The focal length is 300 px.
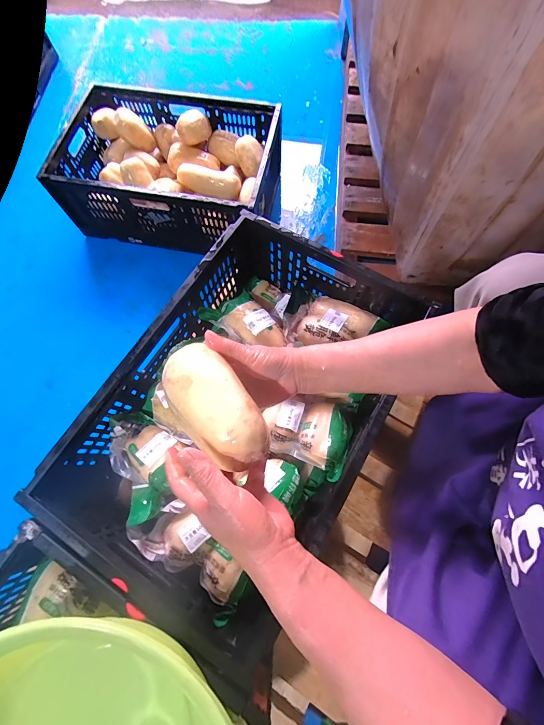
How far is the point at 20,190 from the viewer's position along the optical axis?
3.990 ft

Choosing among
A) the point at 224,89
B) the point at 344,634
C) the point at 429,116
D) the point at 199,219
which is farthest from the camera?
the point at 224,89

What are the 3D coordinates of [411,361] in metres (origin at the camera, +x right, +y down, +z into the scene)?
(0.150, -0.001, 0.327)

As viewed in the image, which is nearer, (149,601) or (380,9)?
(149,601)

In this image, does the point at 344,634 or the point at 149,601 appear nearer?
the point at 344,634

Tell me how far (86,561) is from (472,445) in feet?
1.982

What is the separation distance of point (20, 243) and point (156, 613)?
132.6 cm

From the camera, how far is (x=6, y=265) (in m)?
1.110

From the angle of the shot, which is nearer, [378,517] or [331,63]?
[378,517]

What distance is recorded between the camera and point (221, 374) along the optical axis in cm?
30.4

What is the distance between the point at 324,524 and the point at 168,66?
2.090m

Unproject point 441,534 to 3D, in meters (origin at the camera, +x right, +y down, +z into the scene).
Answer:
(0.206, 0.209, 0.368)

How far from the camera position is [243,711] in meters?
0.351

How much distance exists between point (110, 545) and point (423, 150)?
33.89 inches

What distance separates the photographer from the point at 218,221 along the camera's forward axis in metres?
0.879

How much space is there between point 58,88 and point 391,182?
5.449ft

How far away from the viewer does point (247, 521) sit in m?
0.253

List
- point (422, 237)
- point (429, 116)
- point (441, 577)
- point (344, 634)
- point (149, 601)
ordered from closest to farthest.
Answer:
point (344, 634), point (441, 577), point (149, 601), point (429, 116), point (422, 237)

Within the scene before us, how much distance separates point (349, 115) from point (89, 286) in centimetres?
110.7

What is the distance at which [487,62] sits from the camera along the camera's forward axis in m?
0.427

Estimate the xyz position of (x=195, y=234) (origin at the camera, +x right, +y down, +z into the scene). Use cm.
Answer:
(-24.2, -40.2, 95.4)

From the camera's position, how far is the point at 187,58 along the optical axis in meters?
1.529

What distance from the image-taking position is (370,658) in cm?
22.6
